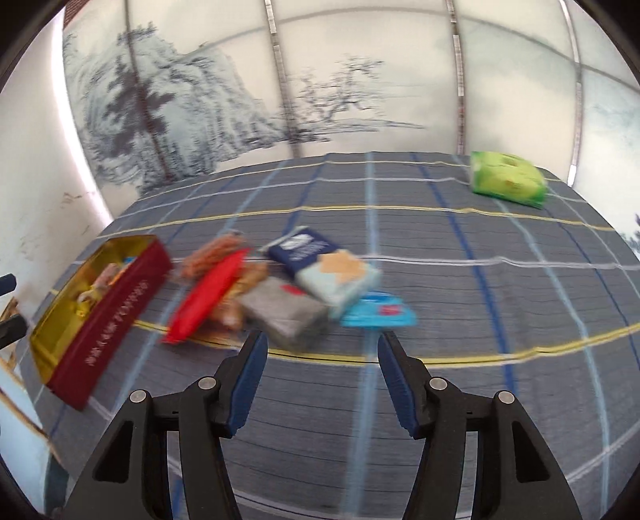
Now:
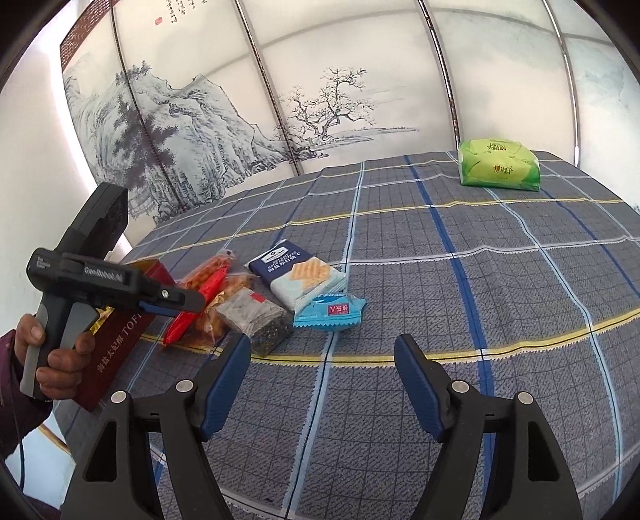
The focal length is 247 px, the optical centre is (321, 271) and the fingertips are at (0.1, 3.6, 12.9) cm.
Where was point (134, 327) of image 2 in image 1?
[128, 312]
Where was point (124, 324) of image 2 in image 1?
[116, 309]
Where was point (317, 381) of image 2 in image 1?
[360, 382]
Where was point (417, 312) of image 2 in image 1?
[449, 315]
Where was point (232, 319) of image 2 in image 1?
[265, 314]
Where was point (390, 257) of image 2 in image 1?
[416, 257]
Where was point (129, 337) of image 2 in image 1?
[123, 325]
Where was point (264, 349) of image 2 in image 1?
[301, 347]
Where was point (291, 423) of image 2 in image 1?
[339, 426]
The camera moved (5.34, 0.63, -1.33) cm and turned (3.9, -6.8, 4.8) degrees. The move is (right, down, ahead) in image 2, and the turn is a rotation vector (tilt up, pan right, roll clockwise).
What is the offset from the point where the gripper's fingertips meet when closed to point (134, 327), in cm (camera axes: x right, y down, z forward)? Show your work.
Match in image 1: (128, 312)
Lens distortion: too large to triangulate
Estimated depth ≈ 24.0 cm
Right of the camera ≈ -23.7 cm
Down from the camera ≈ 7.1 cm
Offset = (right, down, depth) - fingertips = (-23.7, 7.1, 24.0) - (0.1, 3.6, 12.9) = (-23.8, 3.5, 11.1) cm
Between the fingers? no
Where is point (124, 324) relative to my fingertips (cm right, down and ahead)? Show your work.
Match in image 1: (116, 309)
Lens distortion: too large to triangulate
Estimated depth ≈ 22.7 cm
Right of the camera ≈ -24.2 cm
Down from the camera ≈ 6.5 cm
Offset = (right, down, depth) - fingertips = (-24.2, 6.5, 22.7) - (0.1, 3.6, 12.9) = (-24.3, 2.9, 9.8) cm
Between the fingers? no
